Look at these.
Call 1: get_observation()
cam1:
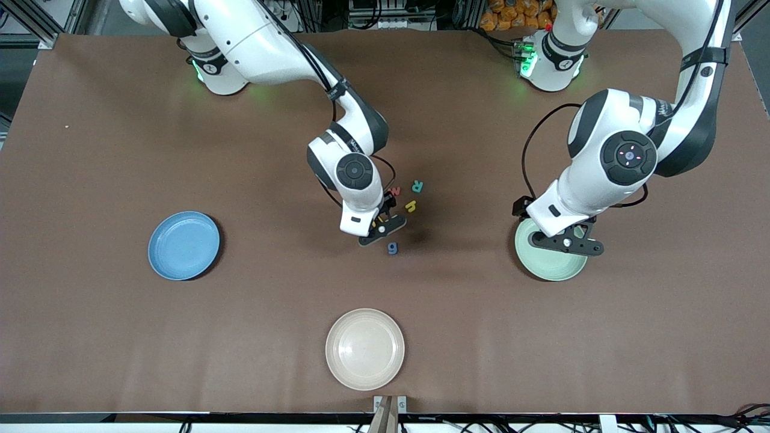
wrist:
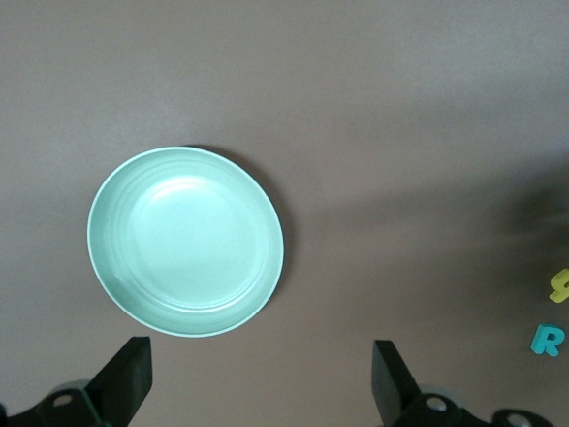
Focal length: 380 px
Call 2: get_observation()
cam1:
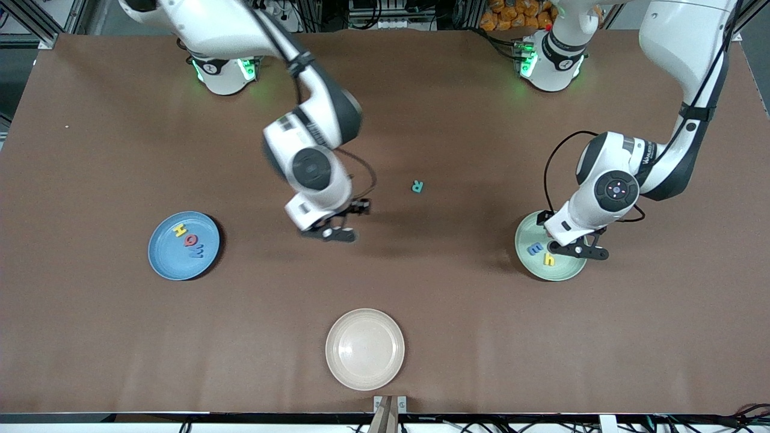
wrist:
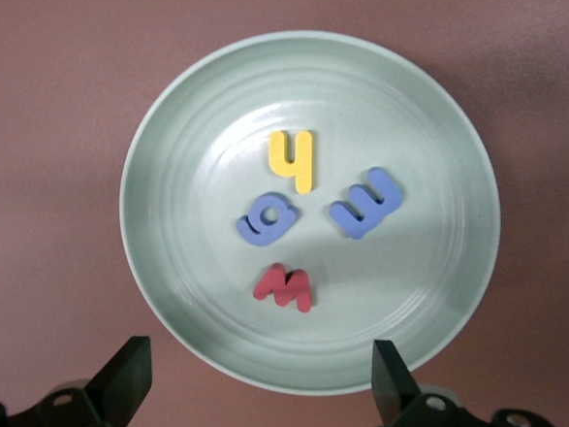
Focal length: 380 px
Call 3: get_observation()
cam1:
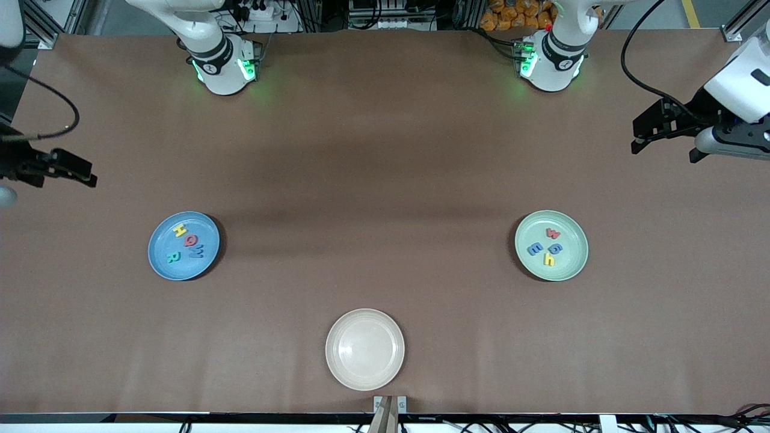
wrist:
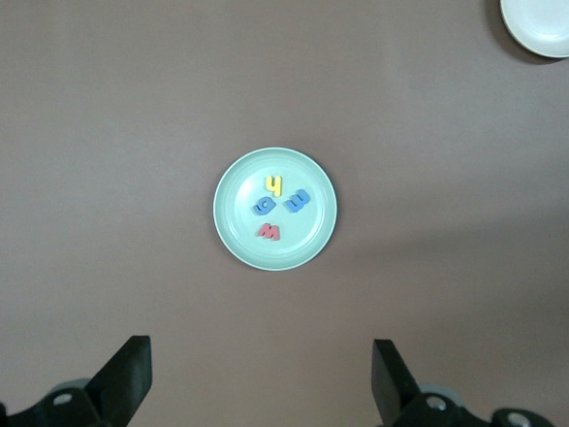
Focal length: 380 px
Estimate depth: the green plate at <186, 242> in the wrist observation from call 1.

397 millimeters

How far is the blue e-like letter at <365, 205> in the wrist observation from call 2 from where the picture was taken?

203 millimeters

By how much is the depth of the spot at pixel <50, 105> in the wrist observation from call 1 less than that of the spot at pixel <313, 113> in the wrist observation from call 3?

248 millimeters

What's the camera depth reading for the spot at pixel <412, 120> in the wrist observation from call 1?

362 millimeters

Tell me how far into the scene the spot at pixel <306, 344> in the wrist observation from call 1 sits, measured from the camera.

424 millimeters

